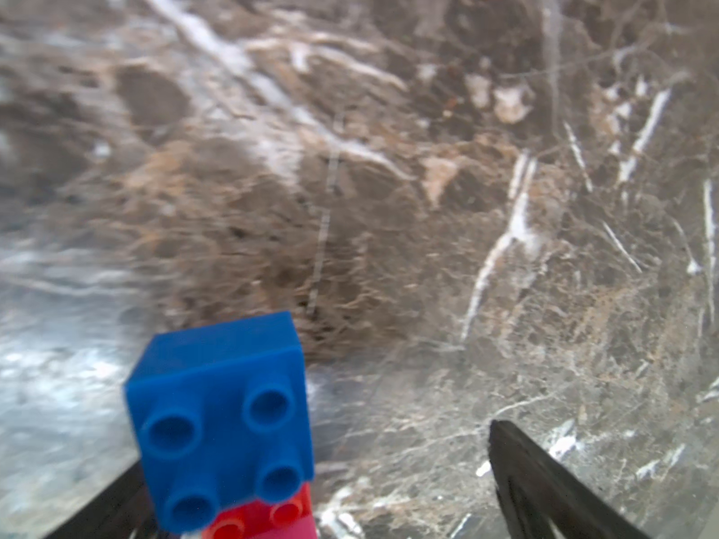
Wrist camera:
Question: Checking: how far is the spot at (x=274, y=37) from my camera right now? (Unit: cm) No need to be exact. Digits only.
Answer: 8

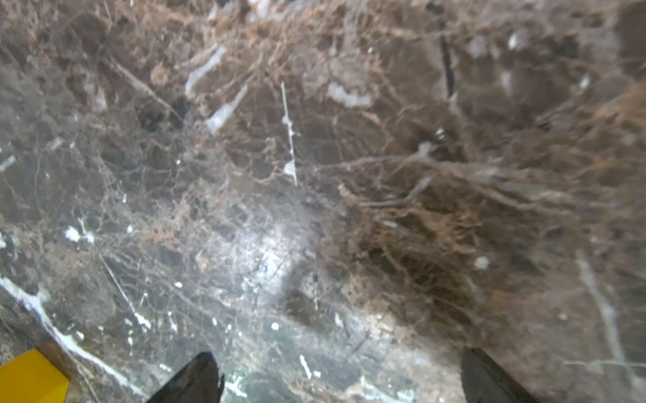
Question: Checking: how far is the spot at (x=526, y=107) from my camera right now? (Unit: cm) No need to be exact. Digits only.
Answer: 8

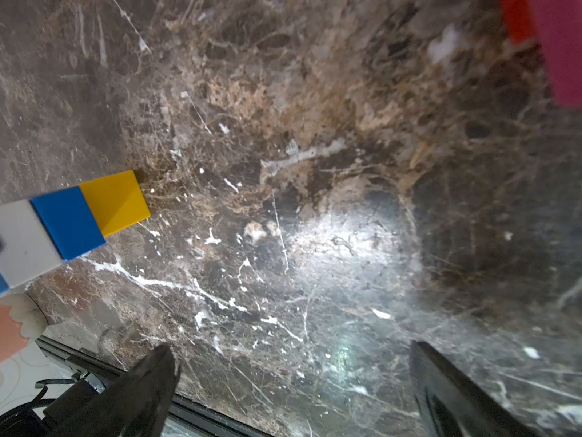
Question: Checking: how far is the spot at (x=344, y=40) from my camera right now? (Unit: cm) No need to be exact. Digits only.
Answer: 9

